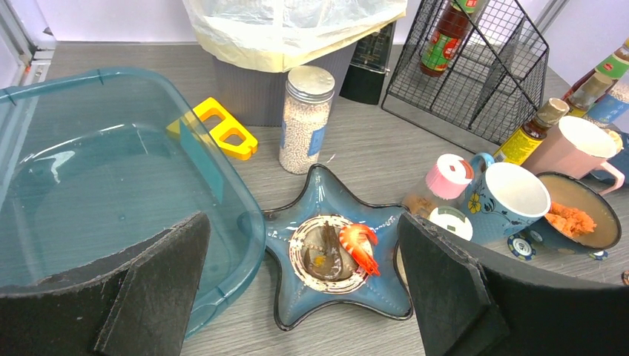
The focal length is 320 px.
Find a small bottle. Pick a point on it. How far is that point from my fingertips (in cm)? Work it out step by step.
Where the fingertips would meet: at (307, 218), depth ≈ 14.9 cm
Small bottle: at (523, 141), depth ≈ 46.9 cm
Forward = object depth − fingertip depth = 46.9 − 14.9 = 32.0 cm
Right of the fingertips ≈ 31.1 cm
Down from the fingertips ≈ -7.4 cm
Distance = √(forward² + right² + down²) = √(32.0² + 31.1² + (-7.4)²) = 45.2 cm
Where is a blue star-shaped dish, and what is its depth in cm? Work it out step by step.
Position in the image: (326, 203)
Edges: (330, 171), (342, 302)
Size in the image = √((342 − 330)² + (302 − 171)²) = 132 px
Physical size ≈ 16.8 cm
Depth = focal length × physical size ÷ size in the image = 320 × 16.8 ÷ 132 = 40.7 cm
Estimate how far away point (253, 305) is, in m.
0.36
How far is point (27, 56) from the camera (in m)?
0.58
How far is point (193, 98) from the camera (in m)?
0.54
